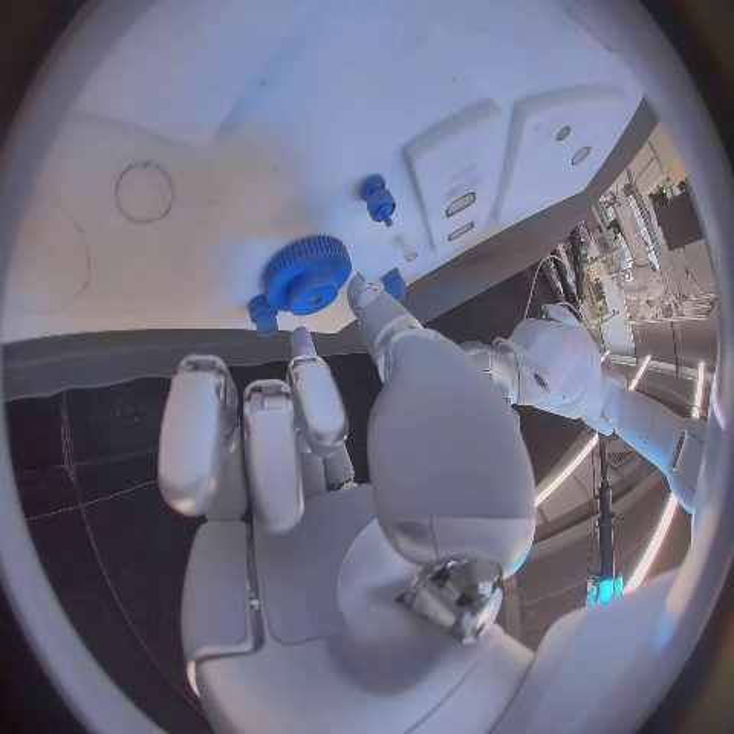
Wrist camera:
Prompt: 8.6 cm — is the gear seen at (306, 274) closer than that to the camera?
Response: No.

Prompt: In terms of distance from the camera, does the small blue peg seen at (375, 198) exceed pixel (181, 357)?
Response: No.

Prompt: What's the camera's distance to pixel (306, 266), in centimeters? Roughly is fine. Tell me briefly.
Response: From the lens, pixel (306, 266) is about 11 cm away.

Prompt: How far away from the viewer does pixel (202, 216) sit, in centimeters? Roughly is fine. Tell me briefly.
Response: Seen from the camera, pixel (202, 216) lies at a depth of 6 cm.

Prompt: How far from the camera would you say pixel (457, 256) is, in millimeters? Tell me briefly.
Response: The range from the camera to pixel (457, 256) is 219 mm.

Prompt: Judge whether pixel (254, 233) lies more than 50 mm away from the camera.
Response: Yes.

